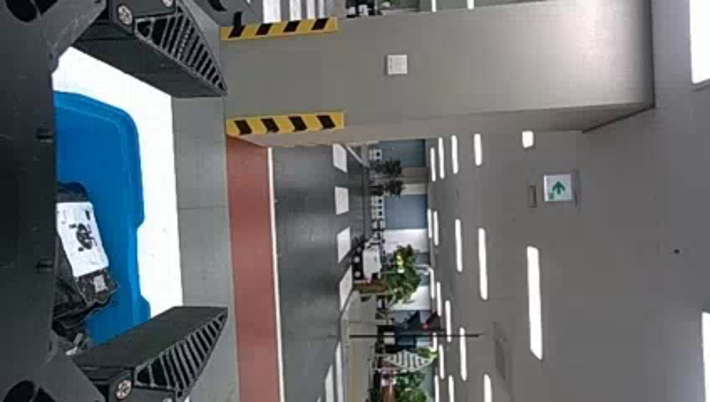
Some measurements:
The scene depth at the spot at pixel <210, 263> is 215 cm.
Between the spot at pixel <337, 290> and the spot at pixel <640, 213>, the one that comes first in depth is the spot at pixel <640, 213>.
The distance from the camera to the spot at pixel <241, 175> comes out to 276 cm.
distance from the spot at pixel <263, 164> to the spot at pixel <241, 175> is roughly 50 cm
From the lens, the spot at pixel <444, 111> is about 228 cm away.
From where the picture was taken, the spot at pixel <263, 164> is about 324 cm away.
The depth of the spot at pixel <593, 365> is 301 cm.
